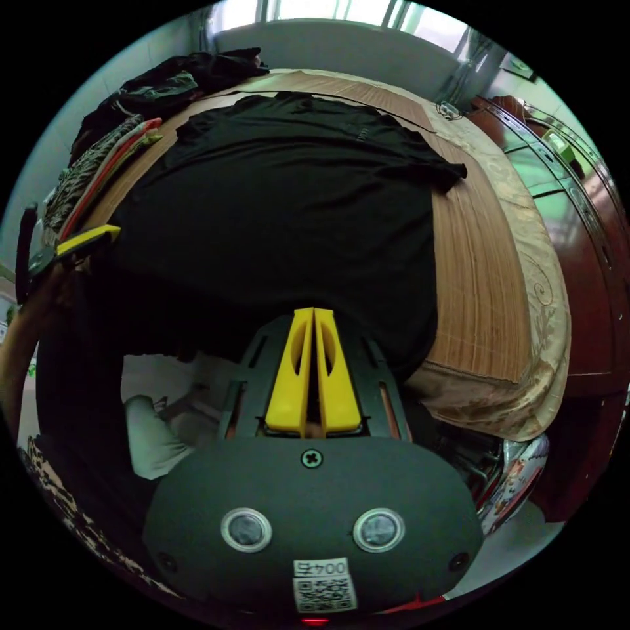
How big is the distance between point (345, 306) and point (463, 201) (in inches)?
15.35

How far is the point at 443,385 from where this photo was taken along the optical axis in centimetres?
19.5

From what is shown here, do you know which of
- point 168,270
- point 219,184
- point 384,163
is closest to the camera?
point 168,270

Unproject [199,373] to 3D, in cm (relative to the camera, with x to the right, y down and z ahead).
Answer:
(-52.0, 23.8, 68.8)

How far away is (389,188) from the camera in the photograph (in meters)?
0.234

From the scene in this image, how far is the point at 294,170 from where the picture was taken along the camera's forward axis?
0.224 meters

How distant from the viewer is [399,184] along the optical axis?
239mm

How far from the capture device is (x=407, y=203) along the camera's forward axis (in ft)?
0.755

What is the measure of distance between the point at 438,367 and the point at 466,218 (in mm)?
303

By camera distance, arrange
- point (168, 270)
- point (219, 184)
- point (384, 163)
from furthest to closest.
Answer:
point (384, 163) > point (219, 184) > point (168, 270)

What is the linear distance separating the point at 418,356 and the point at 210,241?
27.5 centimetres

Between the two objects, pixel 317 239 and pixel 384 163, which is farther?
pixel 384 163

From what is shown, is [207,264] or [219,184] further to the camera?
[219,184]

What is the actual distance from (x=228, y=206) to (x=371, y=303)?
0.221 m

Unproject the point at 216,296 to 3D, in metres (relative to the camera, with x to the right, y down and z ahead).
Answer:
(-0.106, -0.024, 0.176)

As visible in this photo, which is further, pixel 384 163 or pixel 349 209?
pixel 384 163

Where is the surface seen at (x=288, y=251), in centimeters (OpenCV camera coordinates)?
(-3.2, -7.5, 19.3)

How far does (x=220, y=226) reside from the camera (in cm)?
19.3

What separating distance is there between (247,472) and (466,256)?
36.0cm

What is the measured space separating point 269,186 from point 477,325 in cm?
35.6

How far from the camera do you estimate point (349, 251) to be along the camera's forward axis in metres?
0.201

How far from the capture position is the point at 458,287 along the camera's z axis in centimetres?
21.4

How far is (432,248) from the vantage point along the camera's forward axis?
21.7cm
